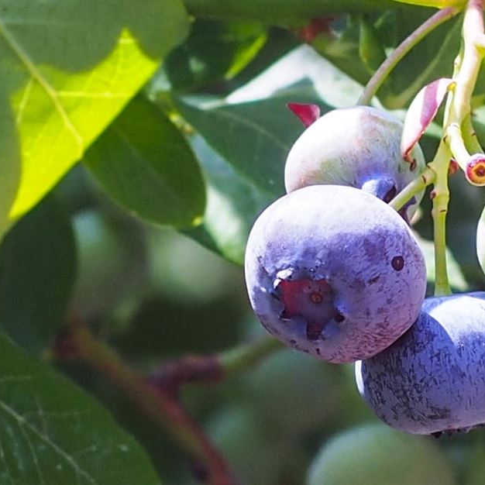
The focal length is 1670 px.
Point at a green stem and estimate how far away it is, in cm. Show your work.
Position in the image: (440, 218)
Edge pixels: (440, 295), (442, 140)
Size in pixels = √((442 − 440)² + (295 − 140)²) = 155 px
Actual size ≈ 1.3 cm
Distance = focal length × actual size / size in pixels = 1670 × 1.3 / 155 = 14.0 cm
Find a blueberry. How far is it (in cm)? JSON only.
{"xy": [457, 366], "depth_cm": 13.5}
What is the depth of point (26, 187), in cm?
17.5
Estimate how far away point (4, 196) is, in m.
0.172
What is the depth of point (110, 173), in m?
0.196
